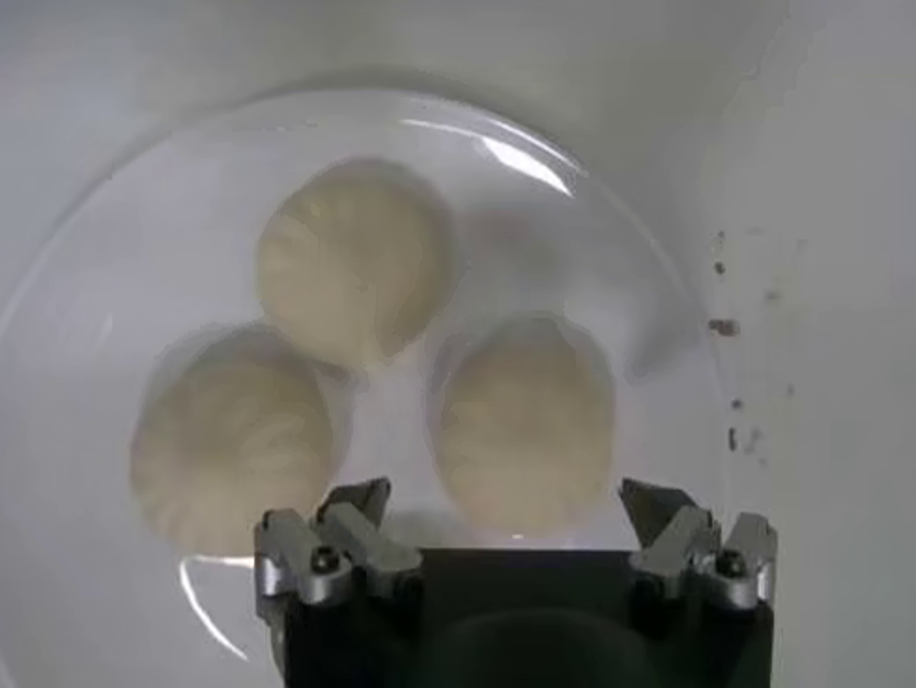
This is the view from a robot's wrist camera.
Is the width of the baozi seen at (x=524, y=421) above 5 cm?
Answer:
Yep.
